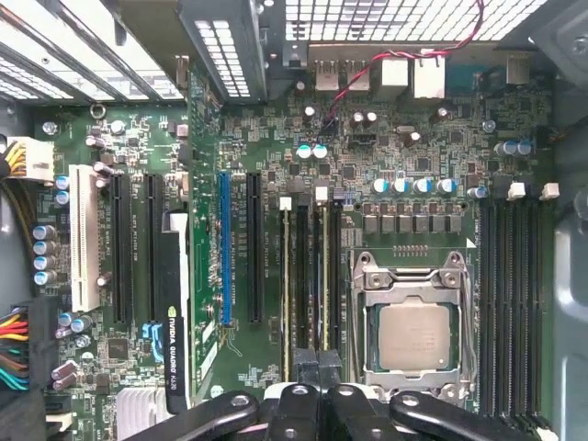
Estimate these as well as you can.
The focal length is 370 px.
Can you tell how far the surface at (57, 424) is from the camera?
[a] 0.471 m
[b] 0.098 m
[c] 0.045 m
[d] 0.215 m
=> d
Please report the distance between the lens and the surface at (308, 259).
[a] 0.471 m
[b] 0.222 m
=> b
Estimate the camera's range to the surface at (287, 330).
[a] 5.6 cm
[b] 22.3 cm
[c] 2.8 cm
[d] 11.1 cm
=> b
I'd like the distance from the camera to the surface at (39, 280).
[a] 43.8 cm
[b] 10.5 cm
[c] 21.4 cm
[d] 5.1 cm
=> c
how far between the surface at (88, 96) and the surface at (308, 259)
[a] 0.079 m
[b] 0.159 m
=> b
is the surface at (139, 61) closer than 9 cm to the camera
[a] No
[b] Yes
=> a
